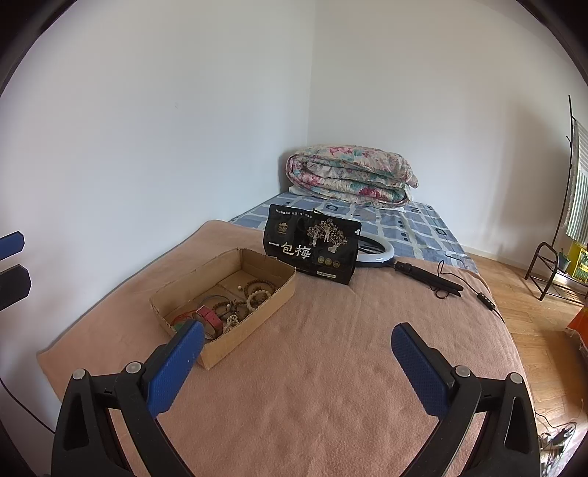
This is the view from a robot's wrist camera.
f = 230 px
Q: depth of pixel (244, 69)
In inches, please. No need to be exact. Say it as you would aloud.
A: Twenty-six inches
Q: depth of pixel (343, 113)
In inches, please. No need to be exact. Say it as you would aloud.
A: Fifty-five inches
Q: depth of pixel (259, 346)
In inches, please. No need to be exact. Say it as you would aloud.
A: Fourteen inches
Q: depth of pixel (217, 437)
In inches, please. No need to be exact. Say it as you would aloud.
A: Eight inches
Q: depth of pixel (206, 425)
In inches, please. No need to be exact. Say it as you would aloud.
A: Nine inches
Q: depth of pixel (176, 432)
In inches, please. No need to be exact. Say it as you would aloud.
A: Eight inches
Q: How far is pixel (217, 437) to pixel (284, 215)? In inches, please. No need to be exact. Say it as you would aloud.
A: Nineteen inches
